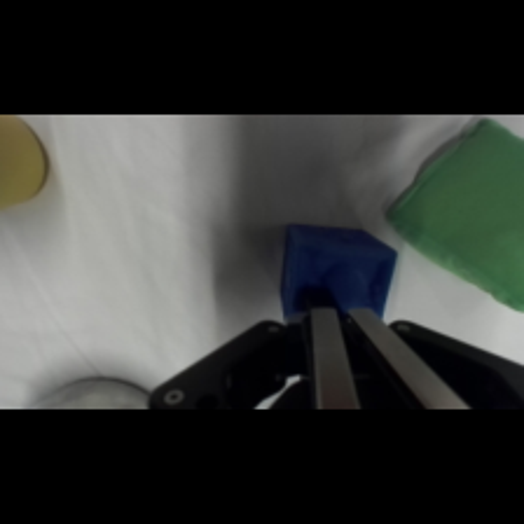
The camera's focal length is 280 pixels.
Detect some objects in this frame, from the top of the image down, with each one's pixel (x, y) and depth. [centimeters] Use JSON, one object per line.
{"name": "yellow cylinder", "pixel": [22, 157], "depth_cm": 16.1}
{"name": "green cloth", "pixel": [464, 211], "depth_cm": 17.1}

